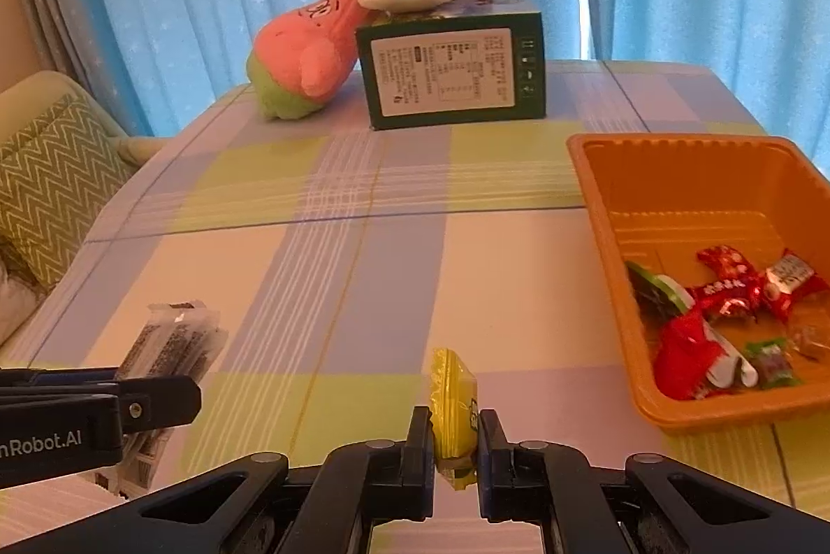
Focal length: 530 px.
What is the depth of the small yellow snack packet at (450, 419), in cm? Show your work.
True size ≈ 1.1 cm
Edge pixels: (431, 419), (478, 419)
Size in the image = 478 - 431 = 47 px
Depth = focal length * true size / size in the image = 530 * 1.1 / 47 = 12.4 cm
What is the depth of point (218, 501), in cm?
7.7
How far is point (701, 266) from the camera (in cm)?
37.1
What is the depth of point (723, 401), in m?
0.215
